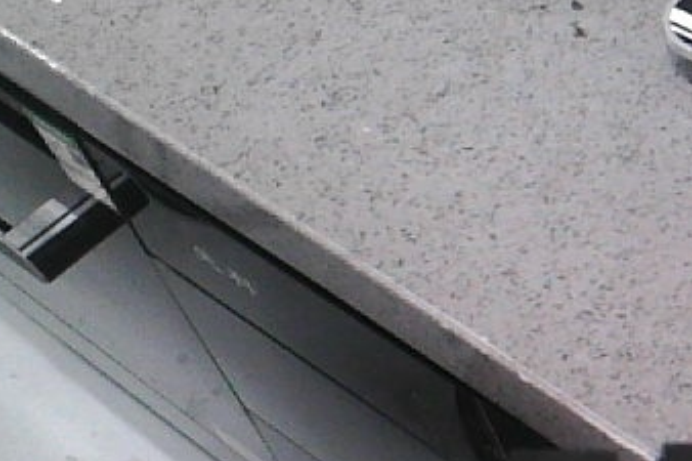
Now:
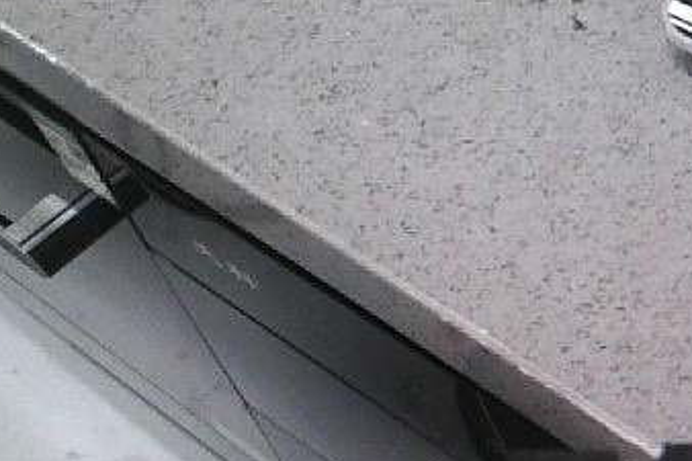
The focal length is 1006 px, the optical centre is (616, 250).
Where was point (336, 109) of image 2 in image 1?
[337, 116]
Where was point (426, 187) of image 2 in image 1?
[427, 194]
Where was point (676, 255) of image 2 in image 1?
[677, 262]
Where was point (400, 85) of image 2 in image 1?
[401, 91]
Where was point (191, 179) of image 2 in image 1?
[192, 185]
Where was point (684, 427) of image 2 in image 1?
[684, 435]
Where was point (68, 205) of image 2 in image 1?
[68, 210]
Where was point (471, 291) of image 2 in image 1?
[472, 299]
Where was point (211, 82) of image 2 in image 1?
[212, 89]
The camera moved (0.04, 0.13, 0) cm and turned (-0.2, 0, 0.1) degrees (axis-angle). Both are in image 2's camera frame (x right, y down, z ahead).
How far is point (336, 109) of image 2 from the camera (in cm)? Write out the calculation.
Match in image 1: (337, 116)
Lens distortion: small
Corrected for the turn = (337, 116) rotated by (0.2, 0, -0.1) degrees = (337, 113)
Shift in y = 113 − 109 = 4 px, too small to triangulate
Depth ≈ 41.1 cm
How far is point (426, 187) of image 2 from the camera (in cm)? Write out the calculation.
Match in image 1: (427, 194)
Lens distortion: small
Corrected for the turn = (427, 194) rotated by (0.2, 0, -0.1) degrees = (427, 191)
Shift in y = 191 − 187 = 4 px, too small to triangulate
Depth ≈ 38.9 cm
